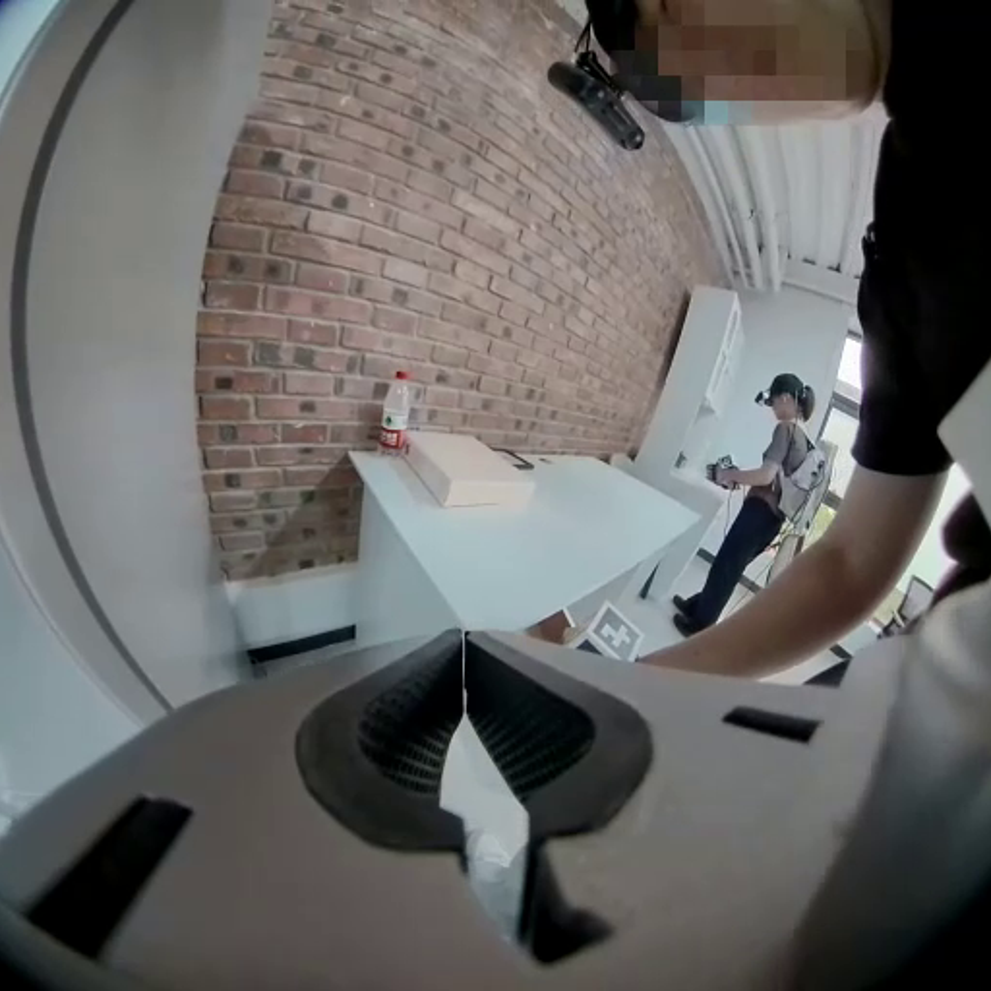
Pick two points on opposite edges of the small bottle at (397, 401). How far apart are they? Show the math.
Real span ≈ 21.2 cm
Endpoints: (391, 454), (401, 371)
Span in pixels = sqrt((401 - 391)^2 + (454 - 371)^2) = 84 px
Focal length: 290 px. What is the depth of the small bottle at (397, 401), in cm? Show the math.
Distance from the camera = focal length * real span / span in pixels = 290 * 21.2 / 84 = 73.2 cm
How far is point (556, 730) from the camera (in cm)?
6.1
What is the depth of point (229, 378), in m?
0.508
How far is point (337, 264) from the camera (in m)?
0.519
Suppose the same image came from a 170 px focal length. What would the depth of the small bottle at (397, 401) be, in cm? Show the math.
Distance from the camera = focal length * real span / span in pixels = 170 * 21.2 / 84 = 42.9 cm
